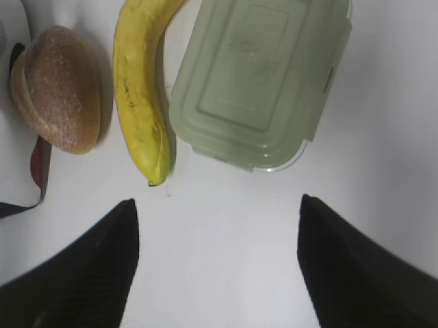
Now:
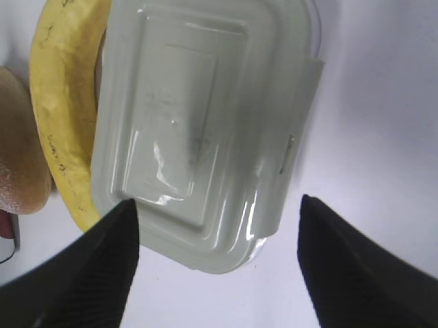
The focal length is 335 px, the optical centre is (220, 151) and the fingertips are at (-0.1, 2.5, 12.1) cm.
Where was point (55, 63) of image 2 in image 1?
[140, 25]
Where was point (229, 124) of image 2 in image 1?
[292, 56]
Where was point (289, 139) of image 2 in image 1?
[330, 70]
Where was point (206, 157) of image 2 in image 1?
[273, 80]
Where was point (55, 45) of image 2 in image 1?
[144, 11]
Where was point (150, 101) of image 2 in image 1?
[233, 42]
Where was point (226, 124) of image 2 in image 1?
[290, 57]
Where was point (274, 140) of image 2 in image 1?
[320, 69]
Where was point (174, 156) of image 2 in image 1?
[248, 79]
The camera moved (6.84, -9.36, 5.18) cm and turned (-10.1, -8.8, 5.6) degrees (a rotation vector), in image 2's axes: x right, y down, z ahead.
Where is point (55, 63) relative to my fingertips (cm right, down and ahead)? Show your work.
Same point in image 1: (140, 25)
Lens distortion: small
With the camera's turn undone = (140, 25) rotated by (10.1, 8.8, -5.6) degrees = (173, -36)
Disparity in x = 173 − 55 = 118 px
Pixels from centre = 173 − 220 = -47 px
Depth = (focal length × move right − pixels from centre × move ahead) ÷ disparity = (335 × 6.84 − (-47) × 5.18) ÷ 118 = (2291.4 − (-243.46)) ÷ 118 = 2534.86 ÷ 118 = 21.5 cm
Right of the camera ≈ -10.4 cm
Down from the camera ≈ -5.5 cm
Offset = (right, down, depth) − fingertips = (-10.4, -5.5, 21.5) − (-0.1, 2.5, 12.1) = (-10.3, -8.0, 9.4) cm
Would the fingertips close on that exact spot? no
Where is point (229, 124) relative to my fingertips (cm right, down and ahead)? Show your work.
Same point in image 1: (292, 56)
Lens distortion: small
With the camera's turn undone = (292, 56) rotated by (10.1, 8.8, -5.6) degrees = (342, -29)
Disparity in y = -29 − 124 = -153 px
Pixels from centre = -29 − 151 = -180 px
Depth = (focal length × move down − pixels from centre × move ahead) ÷ disparity = (335 × (-9.36) − (-180) × 5.18) ÷ (-153) = (-3135.6 − (-932.4)) ÷ (-153) = -2203.2 ÷ (-153) = 14.4 cm
Right of the camera = (x − centre x) × depth ÷ focal length = (229 − 220) × 14.4 ÷ 335 = 0.4 cm
Down from the camera = (y − centre y) × depth ÷ focal length = (124 − 151) × 14.4 ÷ 335 = -1.2 cm
Offset = (right, down, depth) − fingertips = (0.4, -1.2, 14.4) − (-0.1, 2.5, 12.1) = (0.5, -3.7, 2.3) cm
Would the fingertips close on that exact spot? no
